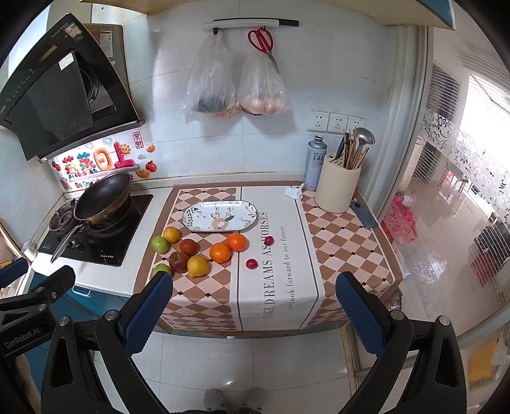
The estimated length of the plate at pixel (x=220, y=215) is 28.0cm.
The distance separating the plate at pixel (x=220, y=215) and the utensil holder at pixel (x=337, y=186) is roughly 44.3cm.
Relative to the camera, the utensil holder at pixel (x=337, y=186) sits at a depth of 65.9cm.
